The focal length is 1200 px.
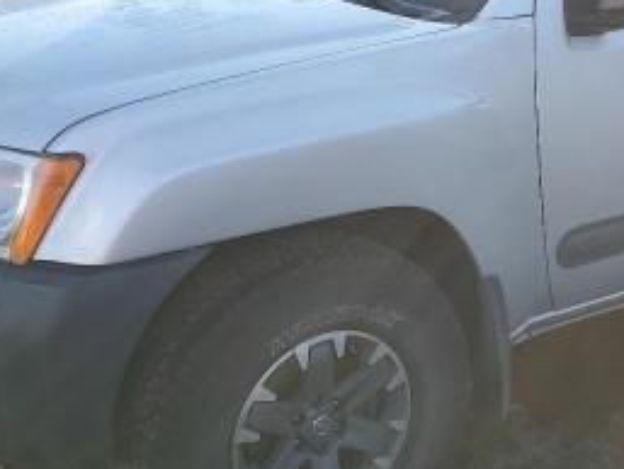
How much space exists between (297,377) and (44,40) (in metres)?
1.05

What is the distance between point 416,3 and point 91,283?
1.15 m

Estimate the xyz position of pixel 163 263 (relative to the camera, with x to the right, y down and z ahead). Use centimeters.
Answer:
(-30, 6, 255)

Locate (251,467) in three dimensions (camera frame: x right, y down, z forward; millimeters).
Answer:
(-136, 534, 2812)

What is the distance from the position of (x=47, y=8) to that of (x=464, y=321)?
144 centimetres

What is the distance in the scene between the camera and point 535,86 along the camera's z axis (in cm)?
299

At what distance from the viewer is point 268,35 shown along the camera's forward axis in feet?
9.57

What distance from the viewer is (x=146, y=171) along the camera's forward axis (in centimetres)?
250

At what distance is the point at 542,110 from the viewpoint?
3012 mm

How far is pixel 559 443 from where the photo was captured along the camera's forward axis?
3601mm

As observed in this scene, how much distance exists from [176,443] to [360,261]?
1.91 ft

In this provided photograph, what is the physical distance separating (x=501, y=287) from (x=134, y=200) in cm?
103

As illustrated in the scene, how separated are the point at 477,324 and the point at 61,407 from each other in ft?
3.55

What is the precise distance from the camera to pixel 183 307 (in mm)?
2645

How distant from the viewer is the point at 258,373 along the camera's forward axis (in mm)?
2706

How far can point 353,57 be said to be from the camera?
281 centimetres

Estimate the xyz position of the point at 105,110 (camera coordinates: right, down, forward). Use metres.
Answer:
(-0.43, -0.26, 2.57)

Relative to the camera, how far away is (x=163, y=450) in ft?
8.66
